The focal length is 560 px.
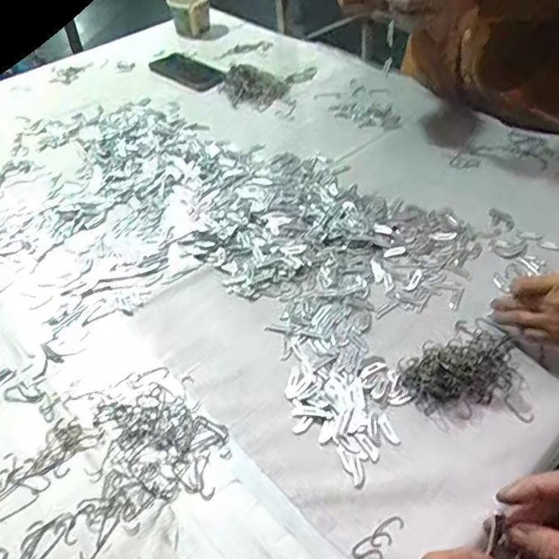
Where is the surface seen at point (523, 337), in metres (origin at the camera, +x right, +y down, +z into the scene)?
(0.267, 0.063, 0.605)

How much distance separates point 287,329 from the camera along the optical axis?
2.171 ft

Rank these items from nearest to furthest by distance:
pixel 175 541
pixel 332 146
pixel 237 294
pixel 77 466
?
pixel 175 541 → pixel 77 466 → pixel 237 294 → pixel 332 146

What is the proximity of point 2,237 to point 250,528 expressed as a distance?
58.3 cm

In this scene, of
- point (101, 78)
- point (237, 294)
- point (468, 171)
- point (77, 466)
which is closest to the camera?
point (77, 466)

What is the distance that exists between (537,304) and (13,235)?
0.708 meters

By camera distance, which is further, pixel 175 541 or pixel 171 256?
pixel 171 256

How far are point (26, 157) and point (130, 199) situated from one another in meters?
0.255

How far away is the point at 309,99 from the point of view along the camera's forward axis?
1.063 m

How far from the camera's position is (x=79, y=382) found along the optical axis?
62.7cm

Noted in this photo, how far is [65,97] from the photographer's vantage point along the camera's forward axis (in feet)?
3.751

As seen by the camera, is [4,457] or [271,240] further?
[271,240]

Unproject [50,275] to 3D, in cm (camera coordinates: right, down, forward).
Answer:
(-30.8, -0.5, 75.9)

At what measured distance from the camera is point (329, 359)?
2.044 feet

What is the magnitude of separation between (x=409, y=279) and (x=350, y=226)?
0.117 m

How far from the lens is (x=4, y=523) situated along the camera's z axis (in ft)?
1.692

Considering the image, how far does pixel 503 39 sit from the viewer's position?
41.29 inches

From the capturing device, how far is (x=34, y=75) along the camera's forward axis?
1233 mm

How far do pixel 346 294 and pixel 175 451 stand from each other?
0.919 feet

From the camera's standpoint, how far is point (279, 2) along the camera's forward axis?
191.4cm

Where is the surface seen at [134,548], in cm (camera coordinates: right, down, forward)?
(-12.8, 23.8, 49.0)

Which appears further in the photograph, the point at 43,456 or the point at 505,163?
the point at 505,163

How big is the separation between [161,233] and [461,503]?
52.8cm
